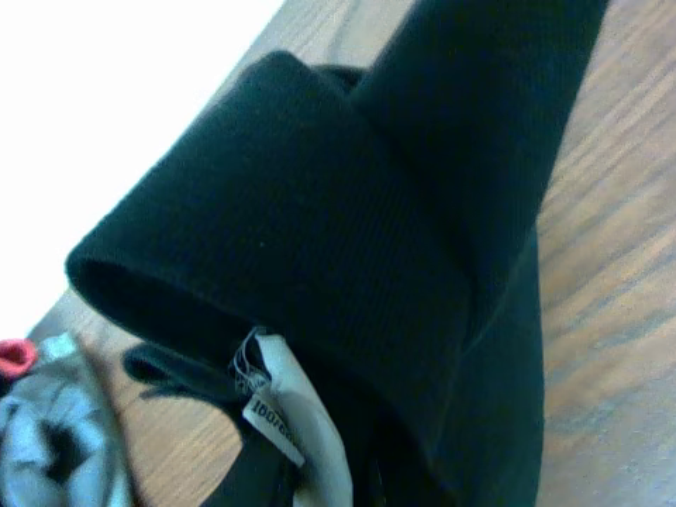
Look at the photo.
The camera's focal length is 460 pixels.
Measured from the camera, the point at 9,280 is 40.7cm away.
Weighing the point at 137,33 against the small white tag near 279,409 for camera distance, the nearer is the small white tag near 279,409.
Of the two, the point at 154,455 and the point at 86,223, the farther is the point at 86,223.
